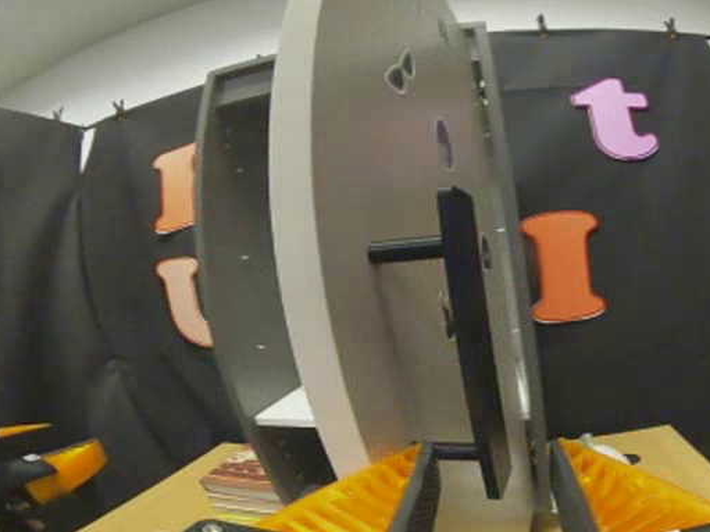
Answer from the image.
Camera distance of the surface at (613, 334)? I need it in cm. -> 69.7 centimetres
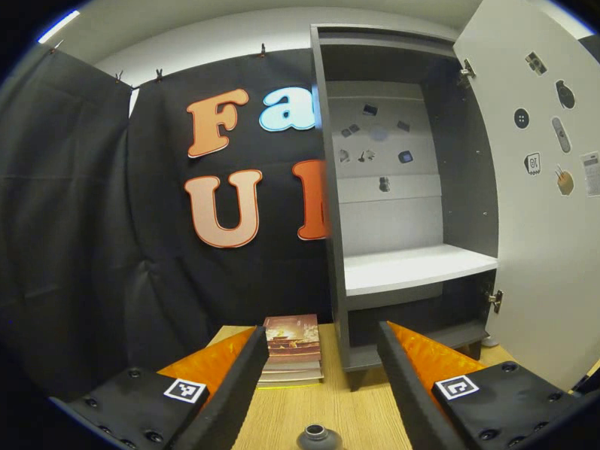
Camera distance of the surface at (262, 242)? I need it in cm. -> 86.6 centimetres
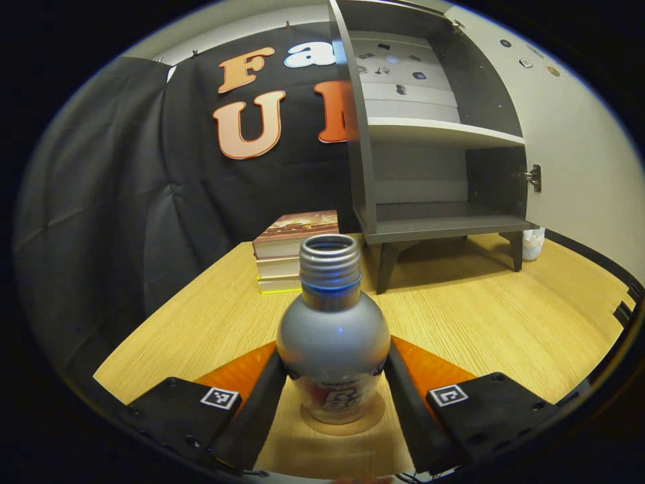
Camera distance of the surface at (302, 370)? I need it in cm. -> 9.2 centimetres
